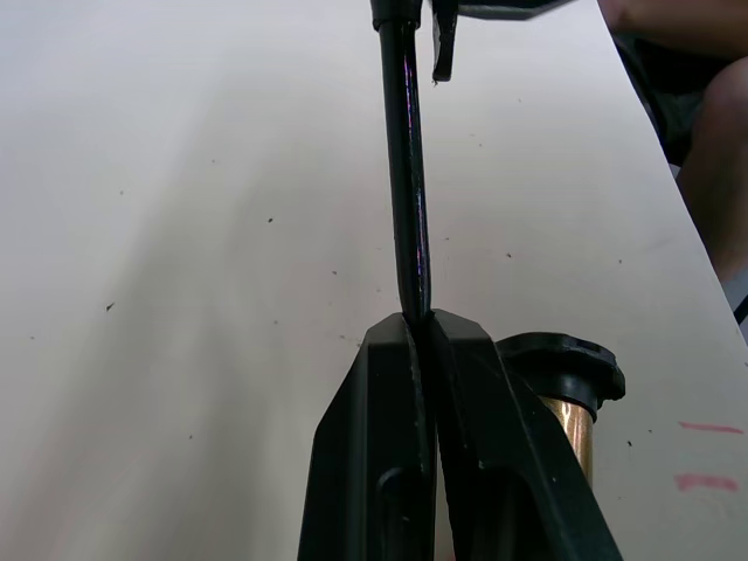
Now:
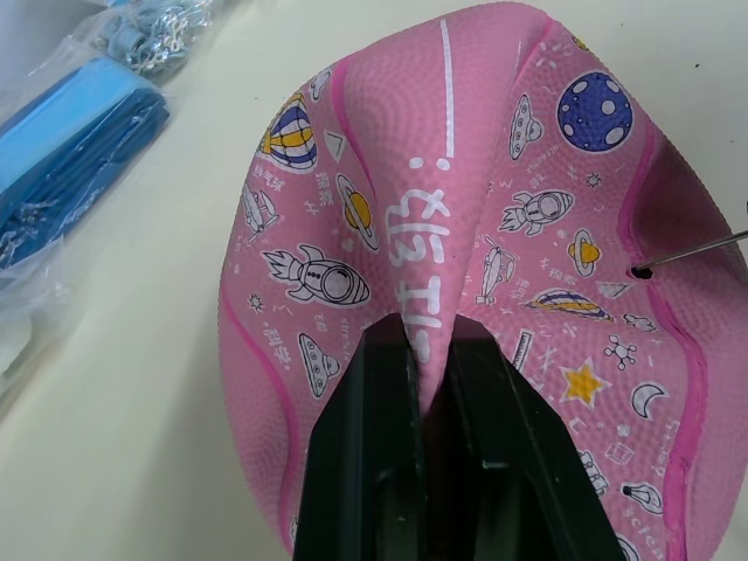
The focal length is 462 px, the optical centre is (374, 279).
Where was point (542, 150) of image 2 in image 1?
out of view
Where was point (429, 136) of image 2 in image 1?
out of view
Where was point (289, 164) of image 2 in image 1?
out of view
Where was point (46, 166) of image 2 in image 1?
out of view
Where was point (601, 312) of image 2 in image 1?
out of view
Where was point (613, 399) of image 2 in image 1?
out of view
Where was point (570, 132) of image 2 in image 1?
out of view
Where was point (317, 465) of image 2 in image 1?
on the gripper
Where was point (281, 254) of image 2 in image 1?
out of view
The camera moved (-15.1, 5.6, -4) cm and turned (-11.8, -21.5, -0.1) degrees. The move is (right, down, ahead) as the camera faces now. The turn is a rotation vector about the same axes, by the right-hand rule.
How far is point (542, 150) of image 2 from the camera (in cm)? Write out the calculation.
Match in image 1: out of view, so can't triangulate
Estimated depth ≈ 13.3 cm
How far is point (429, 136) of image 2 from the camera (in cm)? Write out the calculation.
Match in image 1: out of view, so can't triangulate
Estimated depth ≈ 7.7 cm
